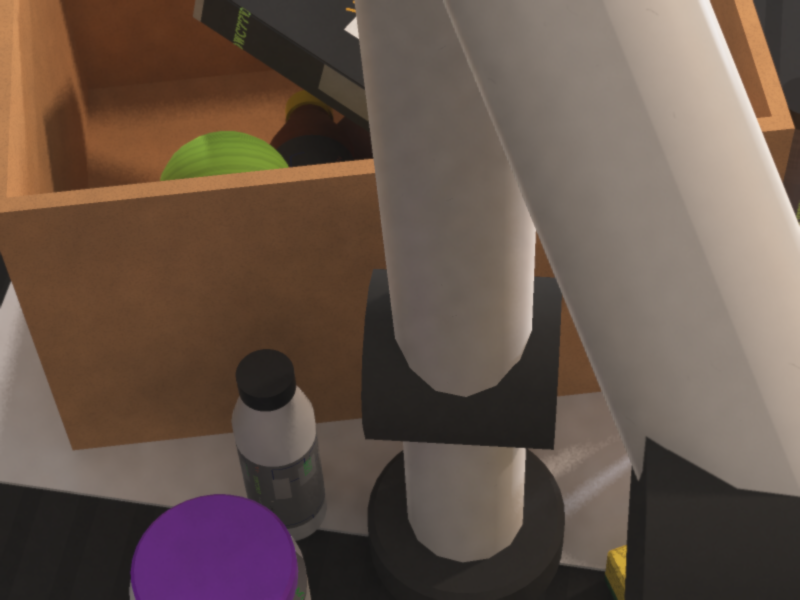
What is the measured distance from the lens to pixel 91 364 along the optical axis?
3.102 ft

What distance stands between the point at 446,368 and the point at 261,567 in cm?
15.4

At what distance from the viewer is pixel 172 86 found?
1.18m

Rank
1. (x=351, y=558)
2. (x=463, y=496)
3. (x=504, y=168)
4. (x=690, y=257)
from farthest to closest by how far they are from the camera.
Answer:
(x=351, y=558) > (x=463, y=496) > (x=504, y=168) > (x=690, y=257)

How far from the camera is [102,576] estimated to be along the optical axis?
965mm

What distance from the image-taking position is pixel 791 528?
0.42 metres

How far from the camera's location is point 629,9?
0.42 meters

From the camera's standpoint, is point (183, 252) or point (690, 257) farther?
point (183, 252)

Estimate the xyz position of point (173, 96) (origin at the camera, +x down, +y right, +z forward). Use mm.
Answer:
(-140, -156, 1177)

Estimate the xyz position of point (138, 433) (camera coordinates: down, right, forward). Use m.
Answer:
(0.078, -0.153, 1.006)

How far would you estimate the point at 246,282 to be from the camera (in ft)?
2.96

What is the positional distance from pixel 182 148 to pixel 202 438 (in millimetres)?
187

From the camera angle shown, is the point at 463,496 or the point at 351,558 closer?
the point at 463,496

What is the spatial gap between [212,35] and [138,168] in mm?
104

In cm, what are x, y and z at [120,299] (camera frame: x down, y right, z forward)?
(0.0, -14.7, 90.2)

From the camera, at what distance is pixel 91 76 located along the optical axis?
46.22 inches

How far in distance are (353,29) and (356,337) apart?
0.17m

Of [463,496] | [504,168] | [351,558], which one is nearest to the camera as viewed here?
[504,168]

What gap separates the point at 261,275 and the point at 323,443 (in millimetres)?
150

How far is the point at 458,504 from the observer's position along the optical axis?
87.1cm

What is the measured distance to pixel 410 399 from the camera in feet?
2.58

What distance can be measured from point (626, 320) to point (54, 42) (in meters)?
0.70

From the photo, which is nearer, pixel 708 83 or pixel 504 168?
pixel 708 83
